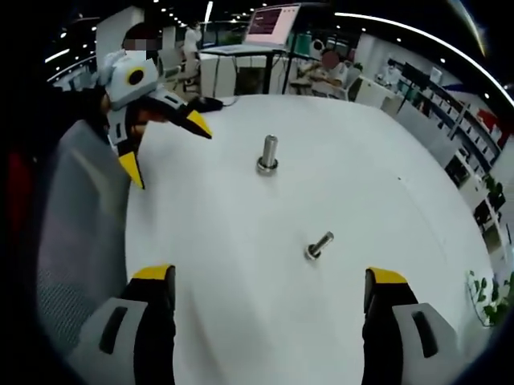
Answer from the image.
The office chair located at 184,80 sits 188.8 cm from the camera.
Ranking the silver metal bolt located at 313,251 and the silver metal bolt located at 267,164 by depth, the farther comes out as the silver metal bolt located at 267,164.
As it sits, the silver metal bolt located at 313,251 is 5.7 cm tall.
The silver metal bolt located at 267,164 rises 6.7 cm from the table.
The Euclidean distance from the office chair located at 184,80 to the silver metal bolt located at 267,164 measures 259.6 cm.
